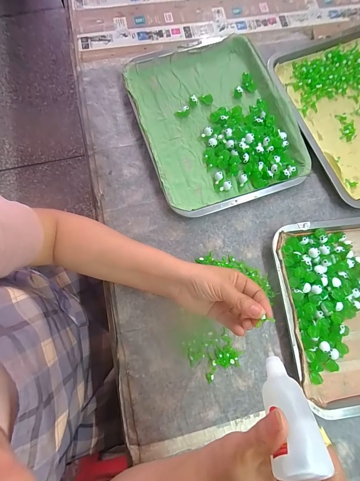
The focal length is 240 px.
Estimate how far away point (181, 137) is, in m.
0.402
